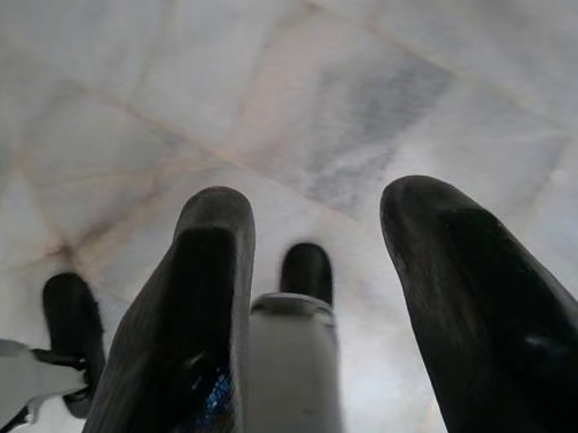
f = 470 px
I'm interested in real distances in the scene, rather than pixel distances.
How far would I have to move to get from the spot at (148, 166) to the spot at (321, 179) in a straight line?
It's about 243 mm.
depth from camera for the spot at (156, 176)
Its depth is about 638 mm.
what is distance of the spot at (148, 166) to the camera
The depth is 637 mm.
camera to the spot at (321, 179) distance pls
643 mm.
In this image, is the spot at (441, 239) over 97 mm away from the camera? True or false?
false
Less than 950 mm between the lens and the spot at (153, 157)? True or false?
true
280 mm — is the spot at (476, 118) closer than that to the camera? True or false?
false
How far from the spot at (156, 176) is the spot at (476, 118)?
Somewhere around 451 mm.
